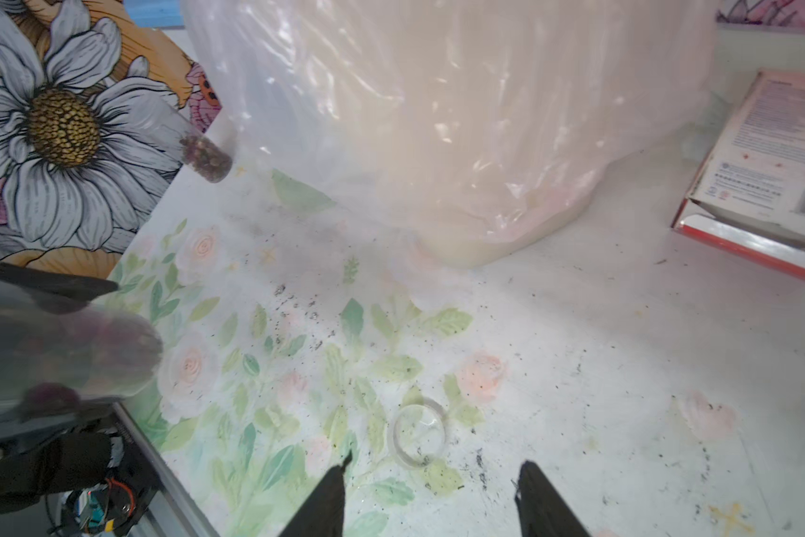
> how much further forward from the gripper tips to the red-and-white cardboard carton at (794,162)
about 20 cm
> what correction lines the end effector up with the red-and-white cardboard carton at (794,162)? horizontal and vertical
right by 27 cm; up by 7 cm
